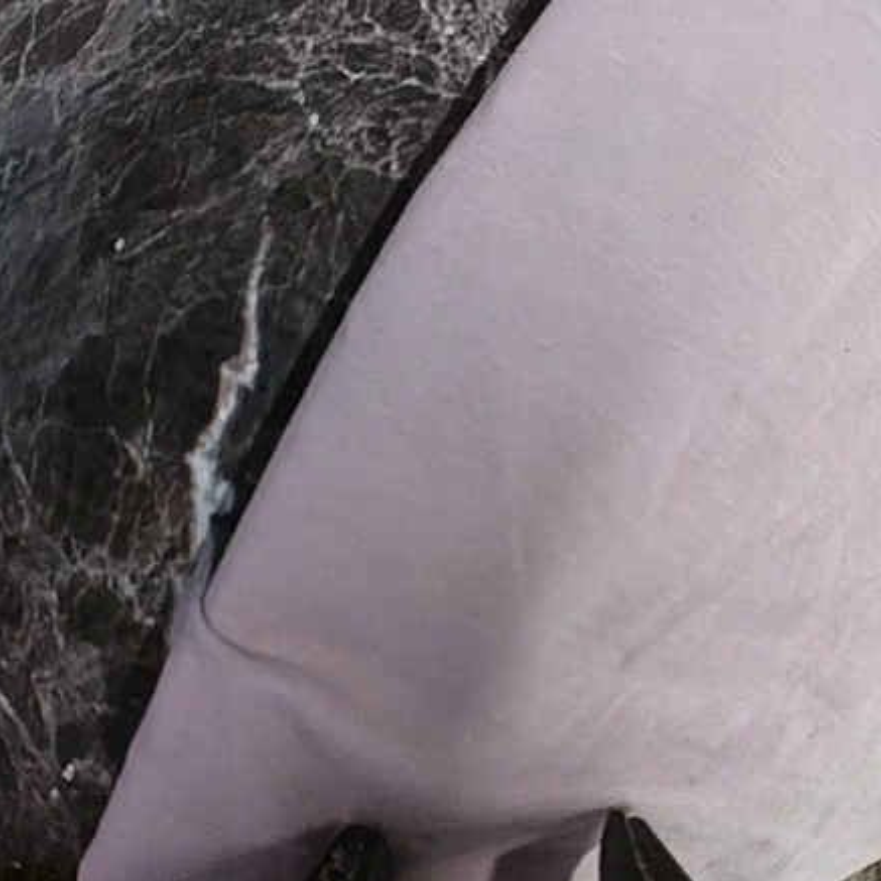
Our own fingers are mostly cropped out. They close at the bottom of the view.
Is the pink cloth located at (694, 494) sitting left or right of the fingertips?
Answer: The pink cloth located at (694, 494)? right.
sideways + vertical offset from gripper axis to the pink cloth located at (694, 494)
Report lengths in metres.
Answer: It's 0.028 metres right and 0.047 metres up in the gripper's frame.
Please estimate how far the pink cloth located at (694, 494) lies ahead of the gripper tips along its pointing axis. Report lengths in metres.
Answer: Around 0.024 metres forward.
